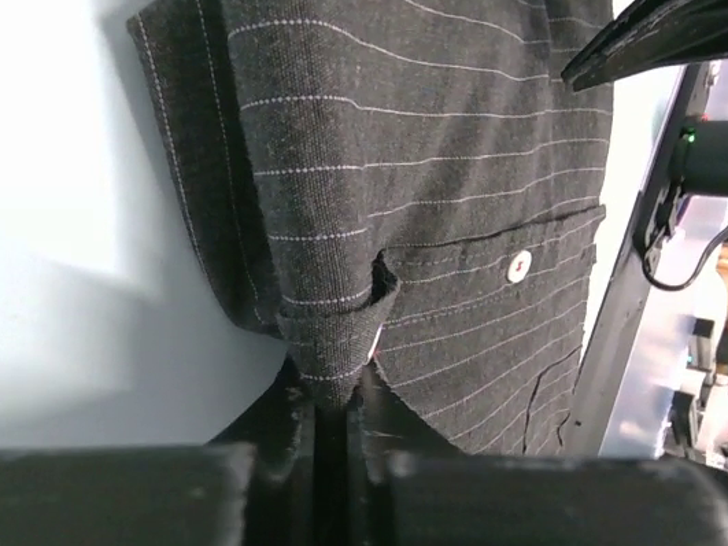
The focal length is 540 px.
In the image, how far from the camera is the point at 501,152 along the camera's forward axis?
0.645ft

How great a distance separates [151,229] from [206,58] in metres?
0.036

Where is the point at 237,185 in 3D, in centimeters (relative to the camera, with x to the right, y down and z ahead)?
(-2.8, -2.0, 11.8)

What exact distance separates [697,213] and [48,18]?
65.9cm

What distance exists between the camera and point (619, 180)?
1.246 feet

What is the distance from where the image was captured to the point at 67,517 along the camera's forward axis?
0.030m

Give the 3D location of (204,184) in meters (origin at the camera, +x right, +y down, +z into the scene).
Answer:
(-0.034, -0.019, 0.113)

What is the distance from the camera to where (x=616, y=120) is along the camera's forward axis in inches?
13.74

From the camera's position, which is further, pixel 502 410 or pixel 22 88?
pixel 502 410

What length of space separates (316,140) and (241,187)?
33 millimetres

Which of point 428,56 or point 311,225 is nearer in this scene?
point 311,225

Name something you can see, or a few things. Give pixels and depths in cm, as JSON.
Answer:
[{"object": "shirt", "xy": [431, 161], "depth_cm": 16.7}, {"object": "white button", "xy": [518, 266], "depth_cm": 23.1}]

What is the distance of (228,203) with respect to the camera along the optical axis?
0.387 ft

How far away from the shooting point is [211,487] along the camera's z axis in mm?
32

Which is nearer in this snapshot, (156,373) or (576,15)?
(156,373)

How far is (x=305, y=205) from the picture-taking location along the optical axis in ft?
0.309

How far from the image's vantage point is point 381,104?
0.143m

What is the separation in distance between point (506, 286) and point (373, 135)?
0.108 metres
